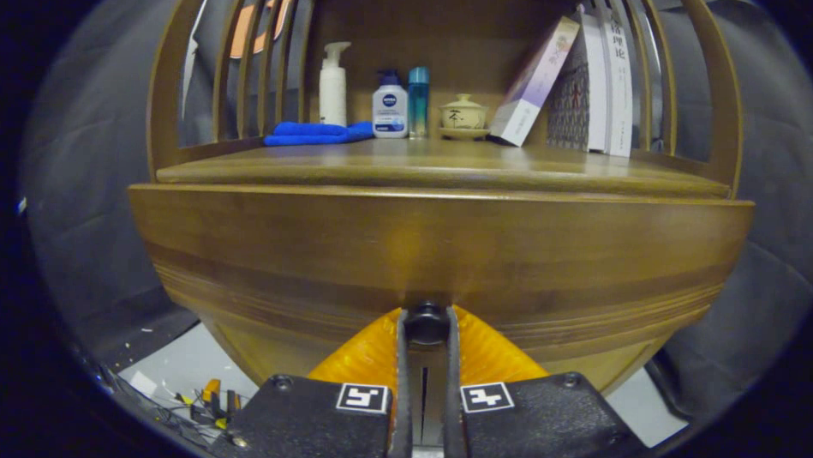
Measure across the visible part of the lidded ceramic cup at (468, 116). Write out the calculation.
Real size ~ 7.2 cm
Opposite edges: (440, 115), (487, 117)
Apparent size = sqrt((487 - 440)**2 + (117 - 115)**2) = 47 px
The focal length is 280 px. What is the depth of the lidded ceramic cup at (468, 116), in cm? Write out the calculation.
Distance = focal length * real size / apparent size = 280 * 7.2 / 47 = 42.9 cm
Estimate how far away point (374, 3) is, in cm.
40.4
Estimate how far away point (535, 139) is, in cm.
47.6
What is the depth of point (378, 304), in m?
0.16
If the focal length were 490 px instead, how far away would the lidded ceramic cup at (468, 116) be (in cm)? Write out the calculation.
Distance = focal length * real size / apparent size = 490 * 7.2 / 47 = 75.1 cm
